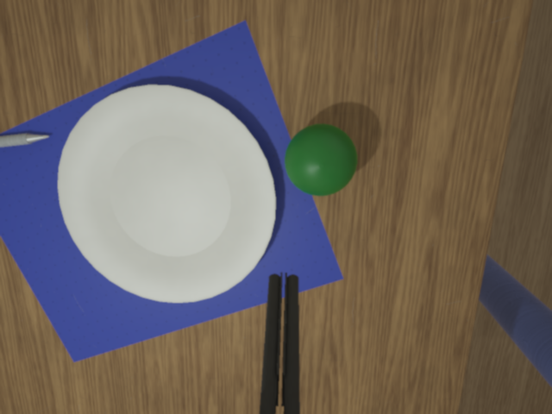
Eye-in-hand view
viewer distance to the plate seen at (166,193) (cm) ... 43.5
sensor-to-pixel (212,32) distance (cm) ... 38.9
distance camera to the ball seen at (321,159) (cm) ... 34.2
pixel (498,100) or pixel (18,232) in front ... pixel (498,100)
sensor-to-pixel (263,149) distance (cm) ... 41.5
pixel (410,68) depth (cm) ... 38.0
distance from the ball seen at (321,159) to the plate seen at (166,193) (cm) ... 19.2
